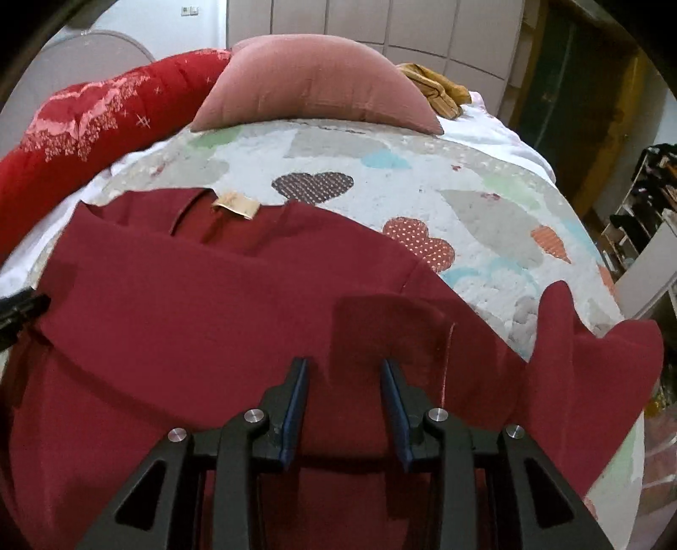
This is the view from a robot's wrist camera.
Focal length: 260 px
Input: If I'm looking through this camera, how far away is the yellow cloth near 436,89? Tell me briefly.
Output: It's 47.7 cm away.
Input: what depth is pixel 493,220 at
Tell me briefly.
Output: The camera is 21.9 cm from pixel 493,220.
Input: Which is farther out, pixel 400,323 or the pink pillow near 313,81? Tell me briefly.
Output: The pink pillow near 313,81 sits farther back.
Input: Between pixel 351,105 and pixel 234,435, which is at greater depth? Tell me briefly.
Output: Pixel 351,105.
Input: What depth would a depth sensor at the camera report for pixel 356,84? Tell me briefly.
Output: That's 30.5 cm.
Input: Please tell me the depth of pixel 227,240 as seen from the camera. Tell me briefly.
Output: I'd estimate 17.7 cm.
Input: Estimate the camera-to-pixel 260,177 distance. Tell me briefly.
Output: It's about 24.6 cm away.
